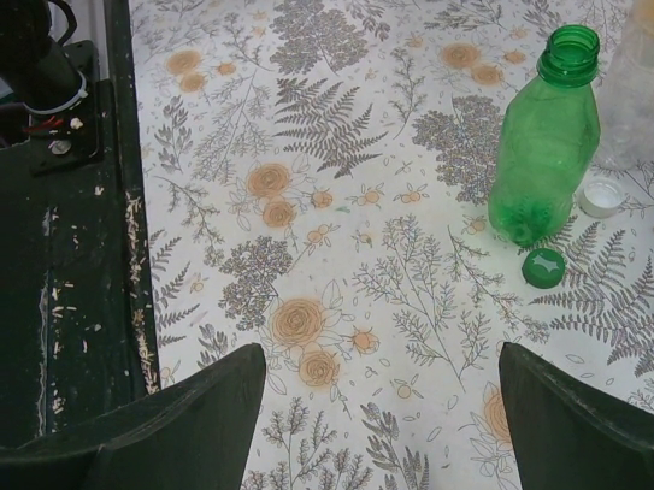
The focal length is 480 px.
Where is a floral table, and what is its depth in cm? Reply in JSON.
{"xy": [363, 241], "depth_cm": 38.8}
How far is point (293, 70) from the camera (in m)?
0.496
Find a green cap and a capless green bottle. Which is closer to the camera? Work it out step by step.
Green cap: pixel (542, 266), depth ≈ 34.9 cm
Capless green bottle: pixel (548, 145), depth ≈ 27.9 cm
Comparison: 27.9 < 34.9
Answer: capless green bottle
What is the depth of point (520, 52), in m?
0.479
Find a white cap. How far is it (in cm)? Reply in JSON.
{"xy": [601, 196], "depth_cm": 37.7}
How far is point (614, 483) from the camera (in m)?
0.075
